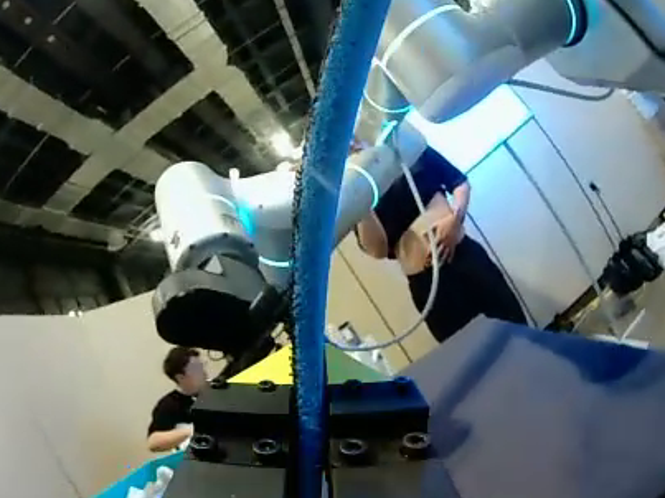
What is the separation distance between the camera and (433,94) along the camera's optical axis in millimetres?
324

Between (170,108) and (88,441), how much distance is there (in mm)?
4293

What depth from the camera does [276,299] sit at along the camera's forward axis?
0.884ft

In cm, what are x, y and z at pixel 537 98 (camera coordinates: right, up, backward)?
(142.7, 98.5, -192.9)

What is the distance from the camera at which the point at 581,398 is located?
32.4 centimetres

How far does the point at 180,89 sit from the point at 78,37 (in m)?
1.696

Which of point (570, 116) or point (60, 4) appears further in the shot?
point (60, 4)

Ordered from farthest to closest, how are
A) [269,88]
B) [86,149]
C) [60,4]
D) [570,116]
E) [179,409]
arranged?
[269,88] > [86,149] > [60,4] > [570,116] > [179,409]

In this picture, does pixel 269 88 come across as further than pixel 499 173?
Yes

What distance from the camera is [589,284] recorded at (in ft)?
6.144

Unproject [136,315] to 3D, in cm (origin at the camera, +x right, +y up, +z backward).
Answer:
(-158.7, -58.5, -250.0)

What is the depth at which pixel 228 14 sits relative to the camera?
365.8 cm

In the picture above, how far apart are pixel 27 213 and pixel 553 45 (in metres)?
6.265

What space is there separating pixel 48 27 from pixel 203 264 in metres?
4.362

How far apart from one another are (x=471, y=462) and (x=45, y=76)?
489.3 cm

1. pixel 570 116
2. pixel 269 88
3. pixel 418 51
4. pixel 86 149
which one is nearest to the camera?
pixel 418 51

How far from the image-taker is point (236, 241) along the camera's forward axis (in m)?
0.342

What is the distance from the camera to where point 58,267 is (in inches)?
184.57

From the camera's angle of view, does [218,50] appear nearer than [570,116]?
No

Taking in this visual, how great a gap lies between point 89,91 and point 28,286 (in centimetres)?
322.9

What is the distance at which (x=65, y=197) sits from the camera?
4266 mm

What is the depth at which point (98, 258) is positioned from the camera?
5.583 meters

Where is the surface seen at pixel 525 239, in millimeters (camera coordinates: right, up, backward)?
(1226, 30, -1975)
